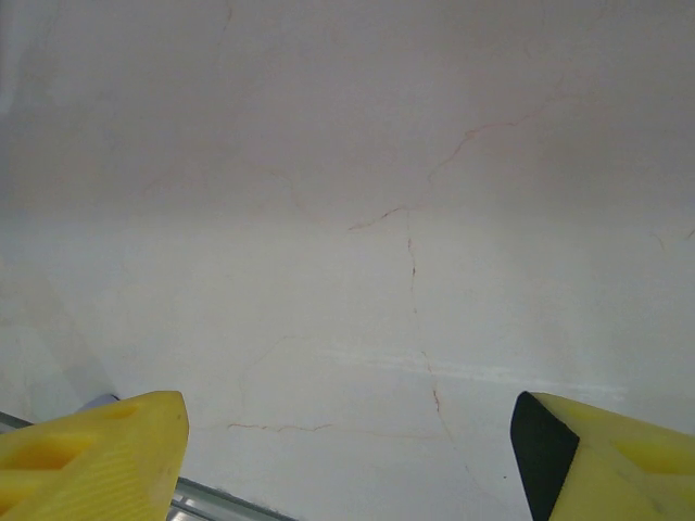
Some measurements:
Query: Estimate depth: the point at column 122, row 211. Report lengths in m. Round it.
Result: 0.33
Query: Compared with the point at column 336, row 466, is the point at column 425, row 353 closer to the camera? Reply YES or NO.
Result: YES
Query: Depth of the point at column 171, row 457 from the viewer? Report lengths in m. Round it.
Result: 0.09
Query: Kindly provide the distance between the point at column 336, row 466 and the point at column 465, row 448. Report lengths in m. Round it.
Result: 0.09
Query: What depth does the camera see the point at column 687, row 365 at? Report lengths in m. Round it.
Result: 0.19
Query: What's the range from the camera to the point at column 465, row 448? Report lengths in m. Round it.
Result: 0.24
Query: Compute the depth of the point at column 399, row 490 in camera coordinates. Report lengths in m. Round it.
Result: 0.27
